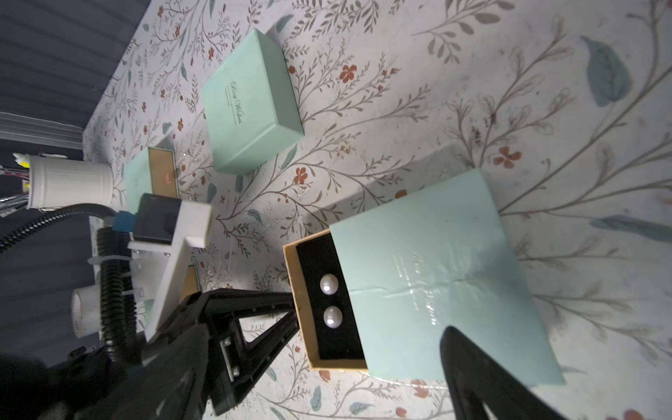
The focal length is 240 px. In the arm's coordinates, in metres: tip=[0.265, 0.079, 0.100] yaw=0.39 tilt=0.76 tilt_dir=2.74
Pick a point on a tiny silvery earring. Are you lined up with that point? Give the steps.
Tiny silvery earring: pixel (327, 282)
Going straight down, the gripper lands at: (379, 300)
Gap right in the picture ≈ -0.043 m
Gap up in the picture ≈ 0.003 m
Picture right, in the arm's axes = (cos(yaw), sin(yaw)) = (cos(0.39), sin(0.39)) = (0.925, 0.380)
Picture up, in the arm's axes = (-sin(yaw), cos(yaw)) = (-0.380, 0.925)
Move = gap right × picture right + gap up × picture up = -0.043 × (0.925, 0.380) + 0.003 × (-0.380, 0.925) = (-0.041, -0.014) m
Goal = tip + move = (0.265, 0.079) + (-0.041, -0.014) = (0.224, 0.065) m
Distance to move = √((-0.041)² + (-0.014)²) = 0.043 m
Lined up (within 0.02 m)? 0.043 ≥ 0.02, so no
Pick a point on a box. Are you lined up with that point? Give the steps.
Box: pixel (253, 118)
Going straight down, the gripper lands at: (379, 300)
Gap right in the picture ≈ -0.112 m
Gap up in the picture ≈ 0.126 m
Picture right, in the arm's axes = (cos(yaw), sin(yaw)) = (cos(0.39), sin(0.39)) = (0.925, 0.380)
Picture up, in the arm's axes = (-sin(yaw), cos(yaw)) = (-0.380, 0.925)
Move = gap right × picture right + gap up × picture up = -0.112 × (0.925, 0.380) + 0.126 × (-0.380, 0.925) = (-0.151, 0.074) m
Goal = tip + move = (0.265, 0.079) + (-0.151, 0.074) = (0.114, 0.153) m
Distance to move = √((-0.151)² + 0.074²) = 0.168 m
Lined up (within 0.02 m)? 0.168 ≥ 0.02, so no
